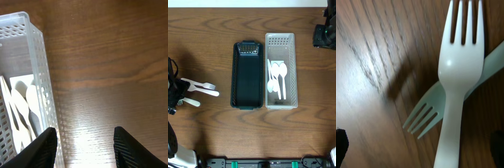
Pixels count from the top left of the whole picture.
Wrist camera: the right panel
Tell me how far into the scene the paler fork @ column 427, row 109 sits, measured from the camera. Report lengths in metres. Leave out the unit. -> 0.117
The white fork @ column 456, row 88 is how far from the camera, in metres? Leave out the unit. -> 0.100
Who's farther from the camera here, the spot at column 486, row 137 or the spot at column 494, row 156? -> spot at column 486, row 137
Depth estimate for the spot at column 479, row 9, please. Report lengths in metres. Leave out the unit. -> 0.090
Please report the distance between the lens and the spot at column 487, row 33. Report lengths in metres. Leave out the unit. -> 0.096
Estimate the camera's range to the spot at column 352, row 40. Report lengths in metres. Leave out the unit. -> 0.107
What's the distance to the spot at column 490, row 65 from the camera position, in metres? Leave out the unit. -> 0.099
